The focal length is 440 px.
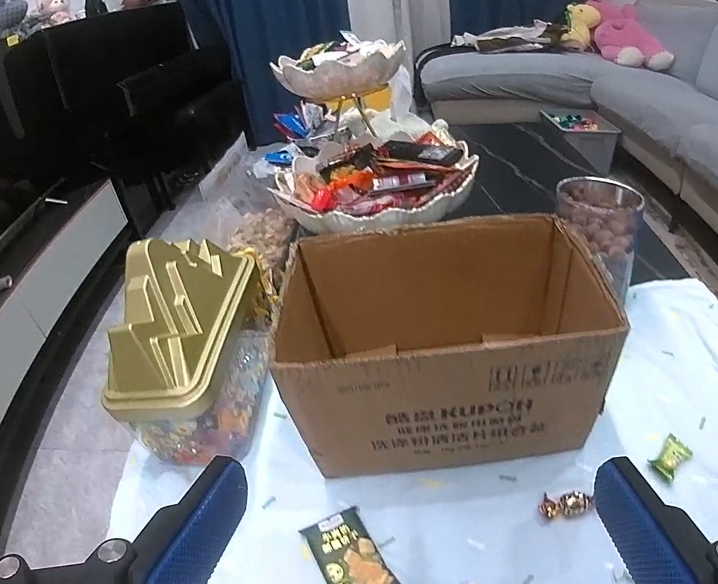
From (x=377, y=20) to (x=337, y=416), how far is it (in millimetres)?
2440

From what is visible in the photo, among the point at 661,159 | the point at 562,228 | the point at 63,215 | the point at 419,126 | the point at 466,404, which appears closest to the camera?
the point at 466,404

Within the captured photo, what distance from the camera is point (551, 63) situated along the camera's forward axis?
1642 mm

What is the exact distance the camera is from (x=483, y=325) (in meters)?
0.420

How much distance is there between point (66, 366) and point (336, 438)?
4.382 feet

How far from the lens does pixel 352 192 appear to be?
548mm

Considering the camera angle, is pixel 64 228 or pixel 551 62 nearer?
pixel 64 228

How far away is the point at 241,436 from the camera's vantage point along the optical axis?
15.15 inches

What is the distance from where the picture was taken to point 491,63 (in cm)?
168.0

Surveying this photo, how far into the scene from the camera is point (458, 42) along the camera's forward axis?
1896mm

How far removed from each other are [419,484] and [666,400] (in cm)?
25.6

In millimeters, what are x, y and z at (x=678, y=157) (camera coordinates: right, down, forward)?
(979, -463, 1051)

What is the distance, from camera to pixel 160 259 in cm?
36.0

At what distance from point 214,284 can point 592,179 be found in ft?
1.373

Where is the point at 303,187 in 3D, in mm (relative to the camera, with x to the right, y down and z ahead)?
(-76, -139, 567)

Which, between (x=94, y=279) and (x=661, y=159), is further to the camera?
(x=94, y=279)

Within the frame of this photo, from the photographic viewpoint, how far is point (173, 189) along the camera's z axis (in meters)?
2.112

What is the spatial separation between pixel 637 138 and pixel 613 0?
1550 millimetres

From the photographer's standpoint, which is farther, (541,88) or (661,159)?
(541,88)

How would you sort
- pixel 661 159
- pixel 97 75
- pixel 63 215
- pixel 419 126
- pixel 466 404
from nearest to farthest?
pixel 466 404 → pixel 419 126 → pixel 661 159 → pixel 63 215 → pixel 97 75

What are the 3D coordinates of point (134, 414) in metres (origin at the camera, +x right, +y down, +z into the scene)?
(-0.199, 0.100, 0.333)

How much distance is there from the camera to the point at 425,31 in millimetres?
2222

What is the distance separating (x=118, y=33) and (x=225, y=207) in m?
1.871
